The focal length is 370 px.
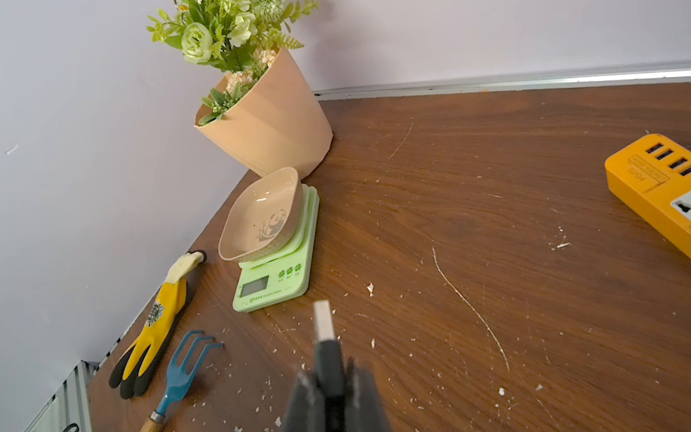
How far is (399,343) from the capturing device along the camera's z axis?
385mm

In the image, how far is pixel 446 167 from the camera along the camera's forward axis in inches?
19.04

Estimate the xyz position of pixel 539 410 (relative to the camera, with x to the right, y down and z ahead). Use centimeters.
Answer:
(14.2, 13.3, 29.6)

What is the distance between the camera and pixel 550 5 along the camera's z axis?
405mm

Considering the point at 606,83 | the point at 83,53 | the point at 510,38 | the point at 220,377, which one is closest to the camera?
the point at 606,83

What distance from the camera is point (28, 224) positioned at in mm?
654

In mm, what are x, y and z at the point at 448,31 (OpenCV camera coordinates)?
(143, -242, 510)

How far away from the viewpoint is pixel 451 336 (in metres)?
0.361

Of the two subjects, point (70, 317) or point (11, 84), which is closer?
point (11, 84)

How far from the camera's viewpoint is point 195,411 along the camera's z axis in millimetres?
494

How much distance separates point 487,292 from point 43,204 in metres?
0.768

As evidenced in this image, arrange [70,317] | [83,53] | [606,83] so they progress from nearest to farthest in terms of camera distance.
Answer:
[606,83] < [83,53] < [70,317]

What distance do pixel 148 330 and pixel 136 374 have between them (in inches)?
2.48

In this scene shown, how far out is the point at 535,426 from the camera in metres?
0.292

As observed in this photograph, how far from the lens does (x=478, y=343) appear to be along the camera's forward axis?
0.345 m

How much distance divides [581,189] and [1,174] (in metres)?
0.874

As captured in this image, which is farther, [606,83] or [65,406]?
[65,406]

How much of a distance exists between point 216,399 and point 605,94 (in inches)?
22.46

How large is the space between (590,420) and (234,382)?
1.242 ft

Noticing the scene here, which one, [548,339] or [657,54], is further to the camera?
[657,54]

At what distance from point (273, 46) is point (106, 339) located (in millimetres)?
675

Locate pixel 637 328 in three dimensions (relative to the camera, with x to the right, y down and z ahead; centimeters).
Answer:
(21.1, 7.5, 29.0)

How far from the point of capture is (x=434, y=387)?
1.133ft
